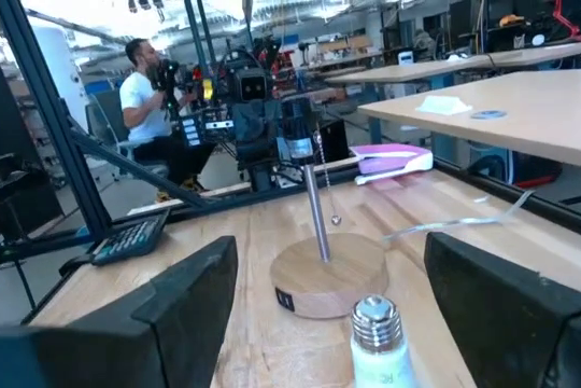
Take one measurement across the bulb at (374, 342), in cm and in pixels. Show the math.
Actual size ≈ 3.3 cm
Opposite edges: (351, 344), (407, 340)
Apparent size = √((407 − 351)² + (344 − 340)²) = 56 px
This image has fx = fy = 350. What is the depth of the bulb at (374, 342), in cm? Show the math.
Distance from the camera = focal length × actual size / apparent size = 350 × 3.3 / 56 = 20.6 cm
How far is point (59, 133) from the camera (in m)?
0.67
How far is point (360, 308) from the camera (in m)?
0.20
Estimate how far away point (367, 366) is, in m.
0.19
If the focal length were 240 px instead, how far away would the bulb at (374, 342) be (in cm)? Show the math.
Distance from the camera = focal length × actual size / apparent size = 240 × 3.3 / 56 = 14.1 cm
